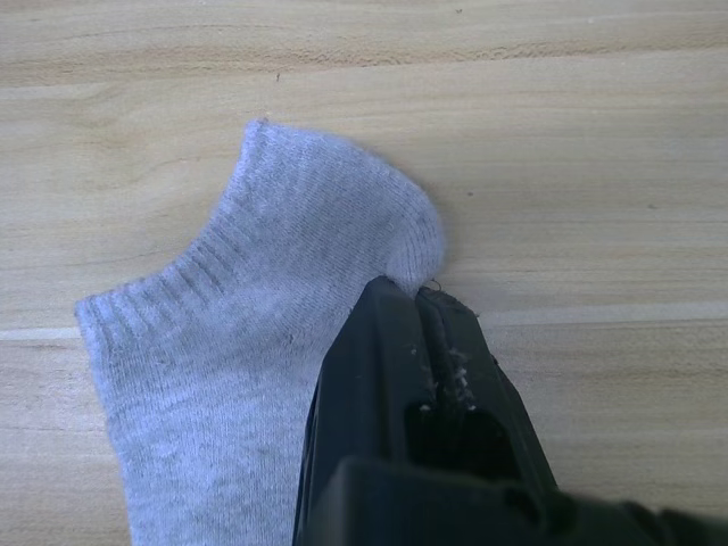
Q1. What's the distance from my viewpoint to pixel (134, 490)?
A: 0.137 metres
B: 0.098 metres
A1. B

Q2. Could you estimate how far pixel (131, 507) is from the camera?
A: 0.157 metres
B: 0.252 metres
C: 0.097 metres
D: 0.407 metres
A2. C

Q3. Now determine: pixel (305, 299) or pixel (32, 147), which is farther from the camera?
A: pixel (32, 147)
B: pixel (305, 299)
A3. A

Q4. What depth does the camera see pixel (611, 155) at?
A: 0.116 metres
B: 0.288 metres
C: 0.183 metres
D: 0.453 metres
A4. A

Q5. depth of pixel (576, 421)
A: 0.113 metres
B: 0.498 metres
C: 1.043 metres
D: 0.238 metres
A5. A

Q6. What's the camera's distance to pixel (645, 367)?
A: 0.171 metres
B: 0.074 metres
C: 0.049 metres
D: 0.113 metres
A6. D

